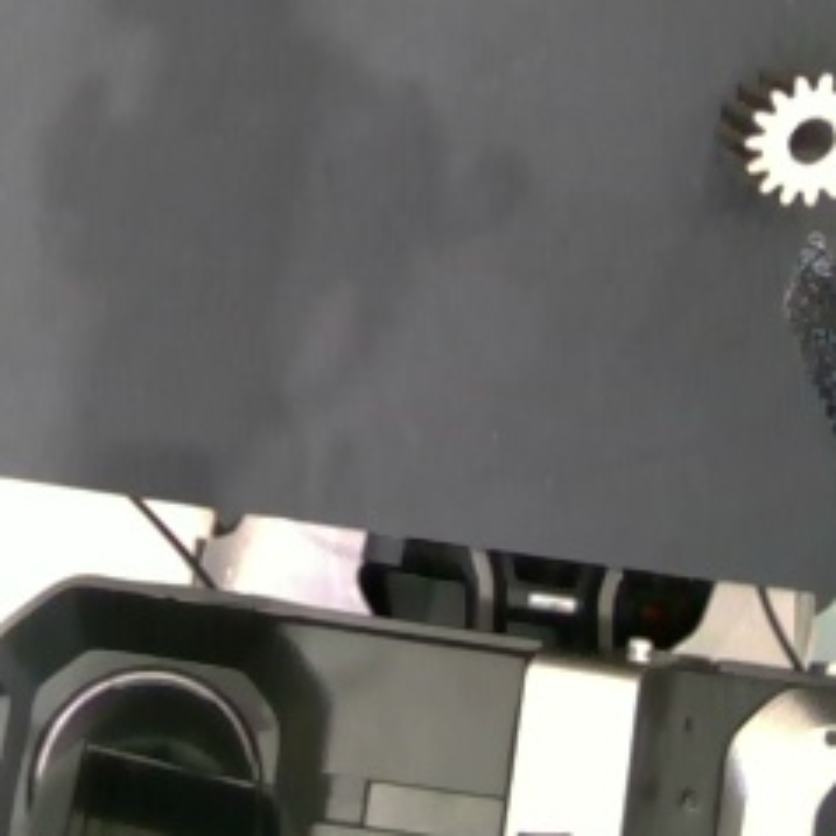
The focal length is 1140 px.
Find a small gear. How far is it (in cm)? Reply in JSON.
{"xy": [799, 127], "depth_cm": 36.5}
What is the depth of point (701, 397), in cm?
41.1
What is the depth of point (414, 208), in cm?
38.8
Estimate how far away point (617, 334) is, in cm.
40.3
